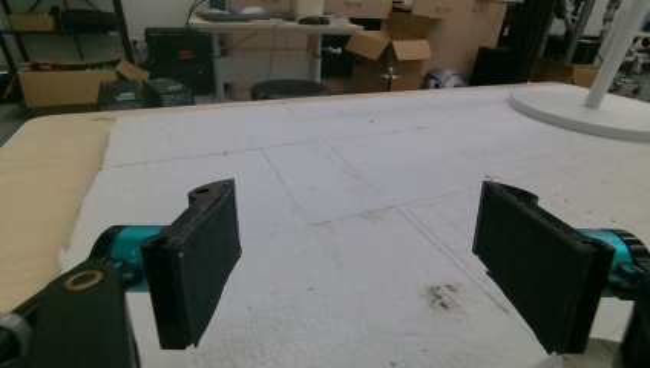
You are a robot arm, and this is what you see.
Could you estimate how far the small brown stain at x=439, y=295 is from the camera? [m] 0.17
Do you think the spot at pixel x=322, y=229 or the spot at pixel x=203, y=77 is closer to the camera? spot at pixel x=322, y=229
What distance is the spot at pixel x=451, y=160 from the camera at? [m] 0.32
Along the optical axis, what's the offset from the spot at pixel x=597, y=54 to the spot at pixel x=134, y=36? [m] -0.84
